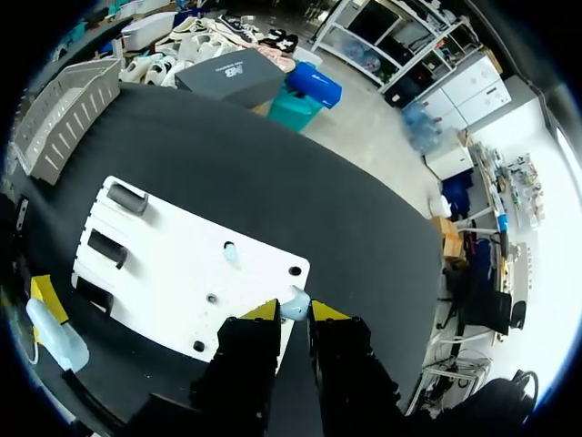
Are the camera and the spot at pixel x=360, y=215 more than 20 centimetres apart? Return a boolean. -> True
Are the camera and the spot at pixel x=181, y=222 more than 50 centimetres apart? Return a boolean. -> False
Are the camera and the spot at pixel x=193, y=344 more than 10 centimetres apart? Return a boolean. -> True
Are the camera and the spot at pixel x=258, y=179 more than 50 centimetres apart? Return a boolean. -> False
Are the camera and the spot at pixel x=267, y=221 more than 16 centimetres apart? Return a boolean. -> True
